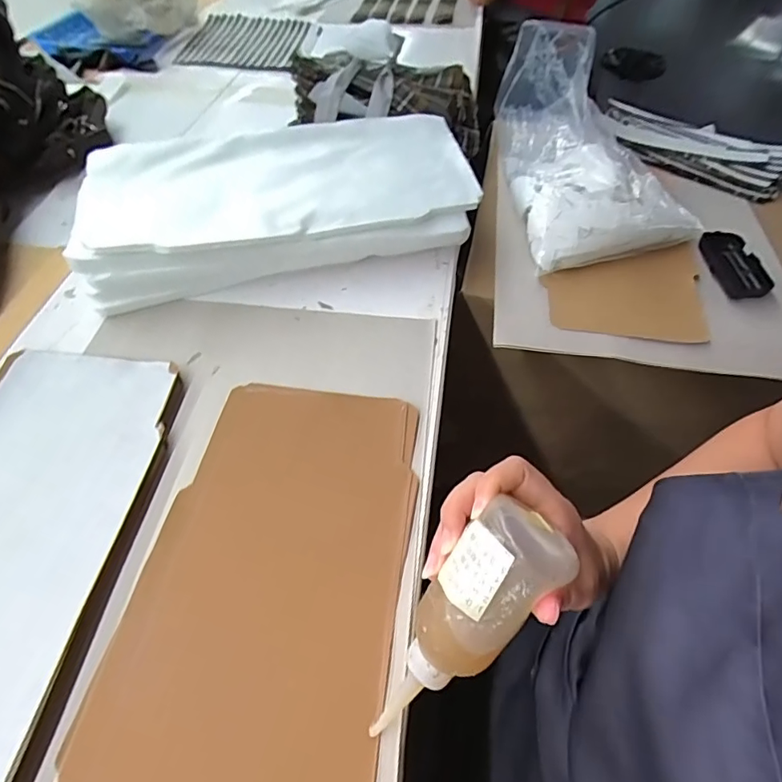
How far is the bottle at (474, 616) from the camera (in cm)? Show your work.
Opposite edges: (563, 537), (369, 736)
Physical size ≈ 16.5 cm
Apparent size = √((563 - 369)² + (736 - 537)²) = 278 px
Focal length ≈ 500 px
Depth = focal length × physical size / apparent size = 500 × 16.5 / 278 = 29.7 cm
